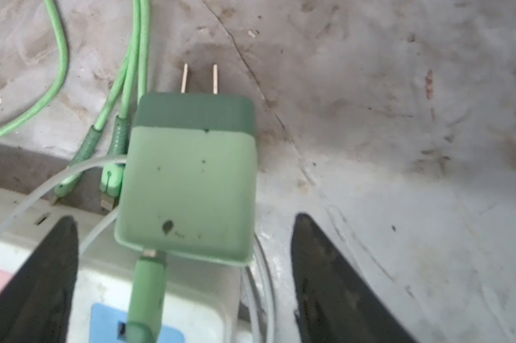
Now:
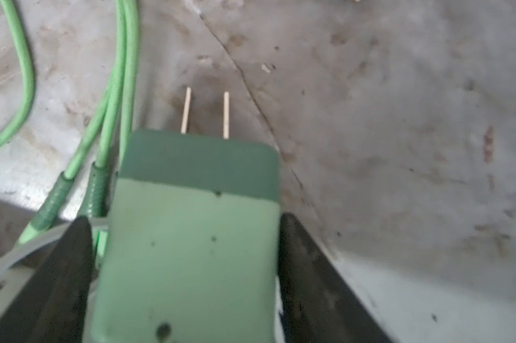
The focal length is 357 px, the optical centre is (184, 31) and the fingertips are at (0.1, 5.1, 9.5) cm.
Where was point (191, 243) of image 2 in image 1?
[187, 166]
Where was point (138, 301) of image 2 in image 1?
[148, 207]
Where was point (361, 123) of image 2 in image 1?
[328, 73]
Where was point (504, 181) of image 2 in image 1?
[443, 113]
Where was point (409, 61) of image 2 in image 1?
[363, 21]
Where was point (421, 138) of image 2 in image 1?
[375, 82]
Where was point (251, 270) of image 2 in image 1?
[233, 182]
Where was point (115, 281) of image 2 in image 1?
[131, 195]
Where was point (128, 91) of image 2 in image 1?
[143, 59]
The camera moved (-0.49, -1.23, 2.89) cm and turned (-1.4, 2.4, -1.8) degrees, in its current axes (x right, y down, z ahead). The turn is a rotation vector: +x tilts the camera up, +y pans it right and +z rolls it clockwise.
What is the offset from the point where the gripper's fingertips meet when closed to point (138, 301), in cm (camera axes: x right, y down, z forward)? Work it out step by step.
Same point in image 1: (148, 207)
Lens distortion: small
Corrected for the turn = (148, 207) rotated by (1.4, -2.4, 1.8) degrees = (128, 196)
Disparity in y = 196 - 301 = -105 px
Pixels from centre = 196 - 31 = 165 px
Depth = (focal length * move down - pixels from centre * move ahead) / disparity = (357 * (-1.23) - 165 * 2.89) / (-105) = (-439.11 - 476.85) / (-105) = -915.96 / (-105) = 8.7 cm
Right of the camera ~ -1.1 cm
Down from the camera ~ 6.2 cm
From the fingertips = (right, down, depth) - fingertips = (-1.1, 6.2, 8.7) - (0.1, 5.1, 9.5) = (-1.2, 1.1, -0.8) cm
Would the fingertips close on that exact spot? yes
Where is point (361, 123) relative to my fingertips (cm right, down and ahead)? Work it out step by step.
Same point in image 1: (328, 73)
Lens distortion: small
Corrected for the turn = (328, 73) rotated by (1.4, -2.4, 1.8) degrees = (309, 68)
Disparity in y = 68 - 123 = -55 px
Pixels from centre = 68 - 31 = 37 px
Depth = (focal length * move down - pixels from centre * move ahead) / disparity = (357 * (-1.23) - 37 * 2.89) / (-55) = (-439.11 - 106.93) / (-55) = -546.04 / (-55) = 9.9 cm
Right of the camera ~ 4.9 cm
Down from the camera ~ 2.4 cm
From the fingertips = (right, down, depth) - fingertips = (4.9, 2.4, 9.9) - (0.1, 5.1, 9.5) = (4.8, -2.7, 0.4) cm
Would the fingertips close on that exact spot? no
